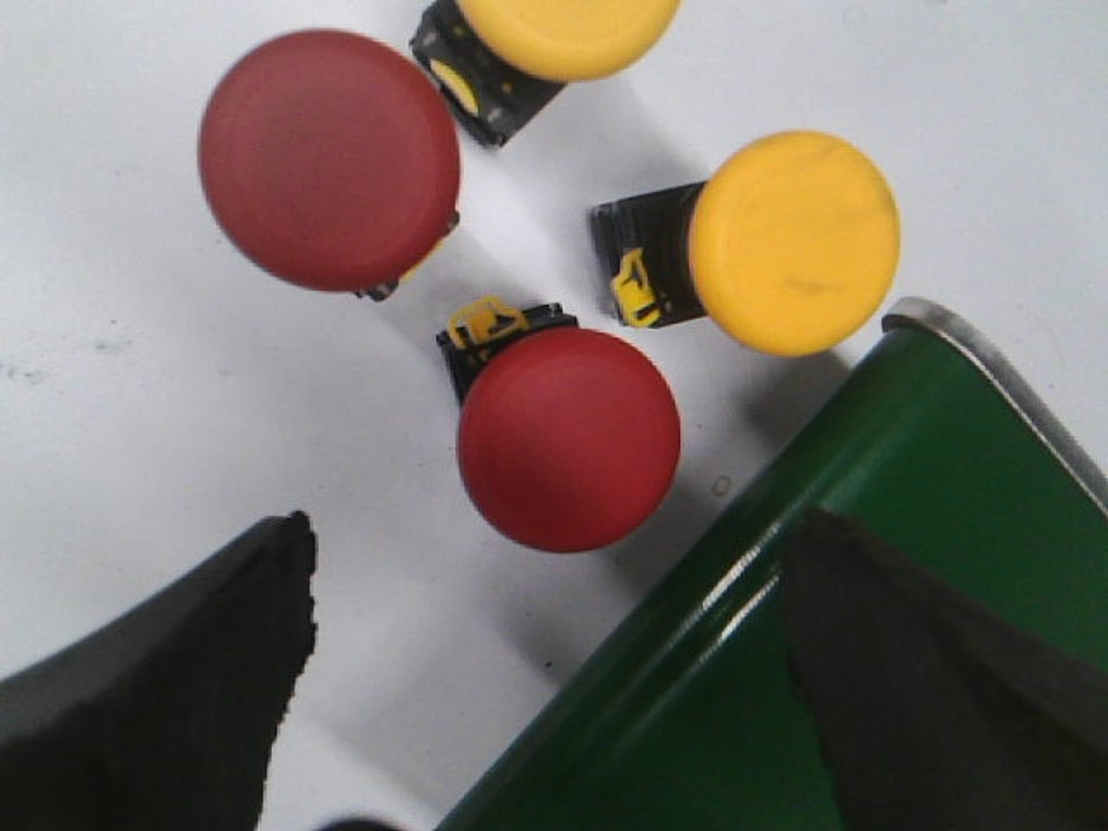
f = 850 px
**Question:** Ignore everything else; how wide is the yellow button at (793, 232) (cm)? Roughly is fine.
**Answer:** 4 centimetres

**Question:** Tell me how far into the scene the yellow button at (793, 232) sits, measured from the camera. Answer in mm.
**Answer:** 145 millimetres

